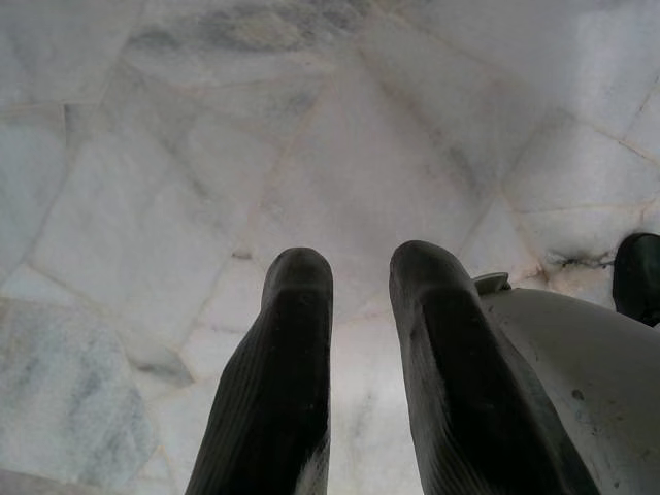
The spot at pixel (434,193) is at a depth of 24.5 inches.
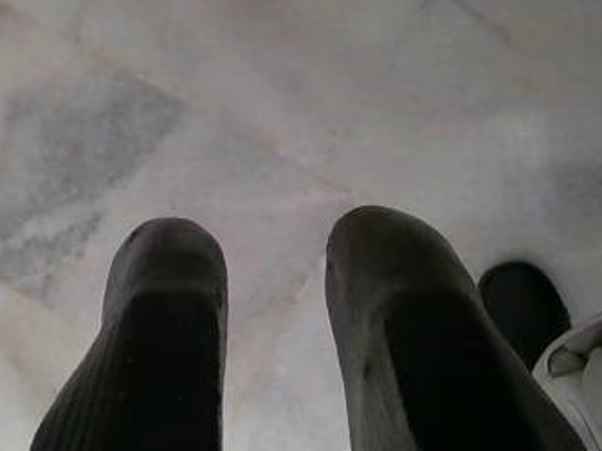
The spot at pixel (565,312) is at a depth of 25.5 inches.
